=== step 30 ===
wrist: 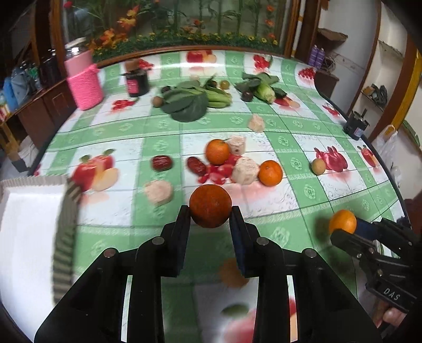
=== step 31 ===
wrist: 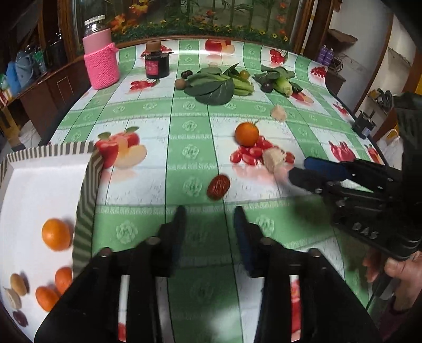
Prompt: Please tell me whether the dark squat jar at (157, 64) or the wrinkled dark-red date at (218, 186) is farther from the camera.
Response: Measured from the camera, the farther of the dark squat jar at (157, 64) and the wrinkled dark-red date at (218, 186) is the dark squat jar.

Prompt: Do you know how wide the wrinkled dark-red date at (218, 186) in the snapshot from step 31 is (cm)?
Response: Side to side, the width of the wrinkled dark-red date at (218, 186) in the snapshot from step 31 is about 2.0 cm.

